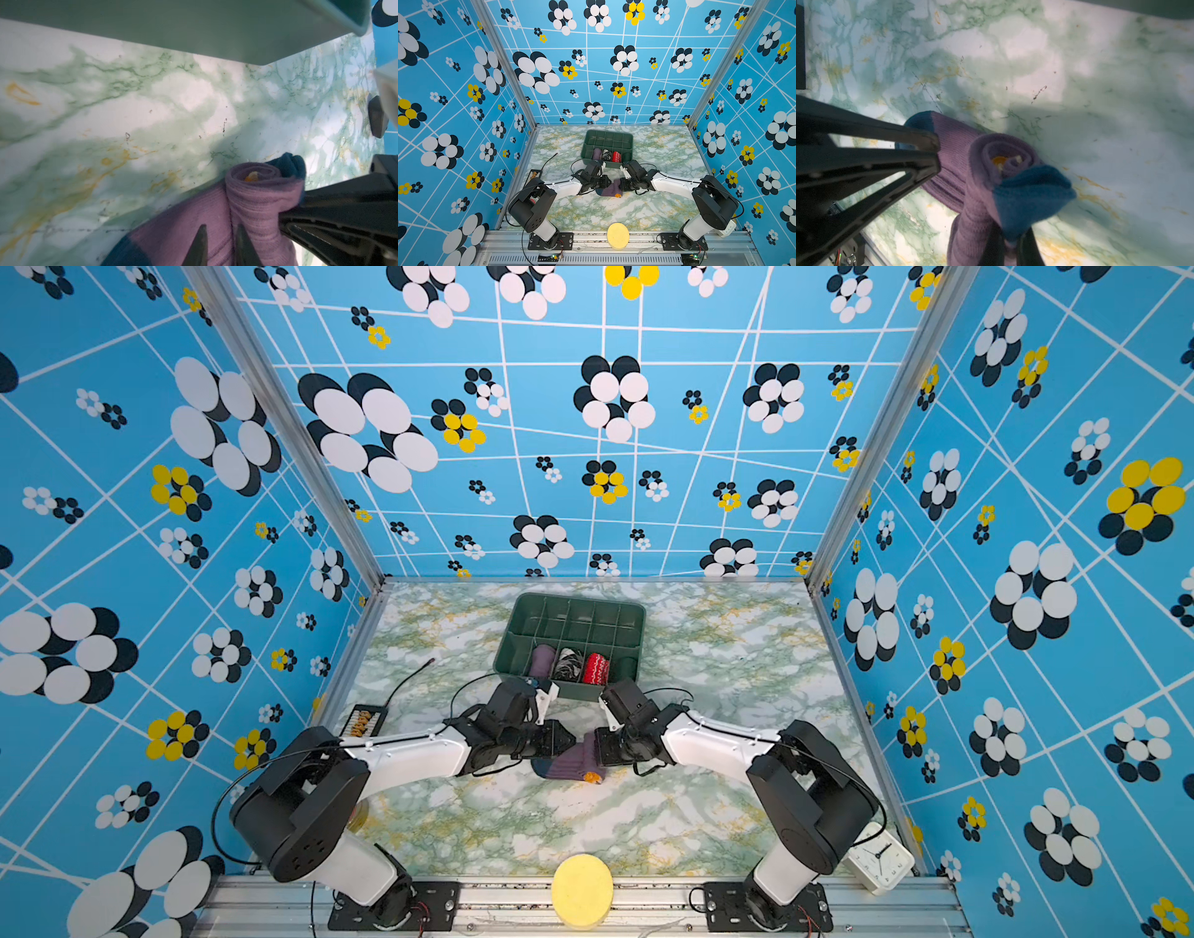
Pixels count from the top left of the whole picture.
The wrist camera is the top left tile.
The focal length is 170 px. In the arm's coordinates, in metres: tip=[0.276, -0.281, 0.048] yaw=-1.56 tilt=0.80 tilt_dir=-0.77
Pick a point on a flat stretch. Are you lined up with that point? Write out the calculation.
Flat stretch: at (178, 231)
Spot straight below the gripper: (195, 217)
Offset right in the picture ≈ -0.013 m
Offset up in the picture ≈ -0.006 m
Picture right, in the arm's axes = (cos(yaw), sin(yaw)) = (cos(-1.56), sin(-1.56)) = (0.011, -1.000)
Picture up, in the arm's axes = (-sin(yaw), cos(yaw)) = (1.000, 0.011)
Move = offset right × picture right + offset up × picture up = -0.013 × (0.011, -1.000) + (-0.006) × (1.000, 0.011) = (-0.006, 0.013) m
New position = tip + move = (0.276, -0.281) + (-0.006, 0.013) = (0.270, -0.268) m
Length of the move = √((-0.006)² + 0.013²) = 0.014 m
Lined up (within 0.02 m)? 0.014 < 0.02, so yes
